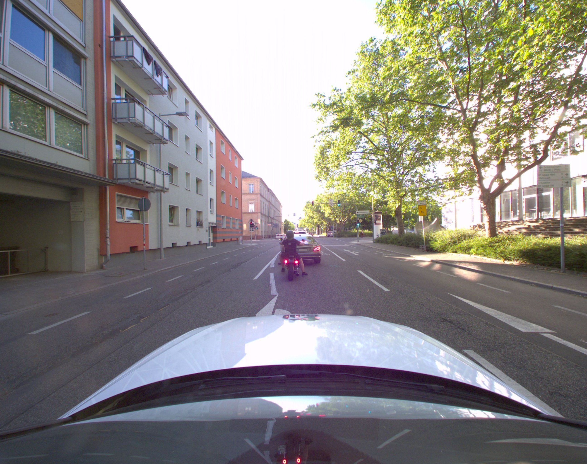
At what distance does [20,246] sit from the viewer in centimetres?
896

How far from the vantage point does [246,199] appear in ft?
160

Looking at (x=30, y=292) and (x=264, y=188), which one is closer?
(x=30, y=292)

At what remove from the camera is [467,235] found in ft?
43.0

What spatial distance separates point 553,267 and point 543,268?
27 centimetres

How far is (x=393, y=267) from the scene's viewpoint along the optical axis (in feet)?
30.8

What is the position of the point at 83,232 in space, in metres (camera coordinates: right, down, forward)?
(-8.68, 0.08, 8.91)

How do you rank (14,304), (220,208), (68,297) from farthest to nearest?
(220,208) > (68,297) > (14,304)

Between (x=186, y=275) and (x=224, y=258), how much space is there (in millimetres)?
5352

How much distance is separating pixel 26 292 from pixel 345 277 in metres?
9.21

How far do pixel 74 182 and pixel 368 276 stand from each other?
11525 mm

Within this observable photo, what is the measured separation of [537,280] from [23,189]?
1644 centimetres

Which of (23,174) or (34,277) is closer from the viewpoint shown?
(23,174)

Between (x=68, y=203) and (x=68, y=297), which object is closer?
(x=68, y=297)

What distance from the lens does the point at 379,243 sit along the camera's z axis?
24431mm

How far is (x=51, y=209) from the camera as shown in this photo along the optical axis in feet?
29.7

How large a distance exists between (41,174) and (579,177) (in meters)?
33.2

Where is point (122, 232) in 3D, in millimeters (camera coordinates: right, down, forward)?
(-8371, 71, 10524)

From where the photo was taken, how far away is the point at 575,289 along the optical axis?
5466 mm

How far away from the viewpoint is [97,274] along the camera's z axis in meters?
8.67

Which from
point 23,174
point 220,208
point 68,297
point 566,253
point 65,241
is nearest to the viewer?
point 68,297

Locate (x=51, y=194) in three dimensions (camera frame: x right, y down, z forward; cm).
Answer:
(-919, -135, 818)

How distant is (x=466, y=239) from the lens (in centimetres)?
1252
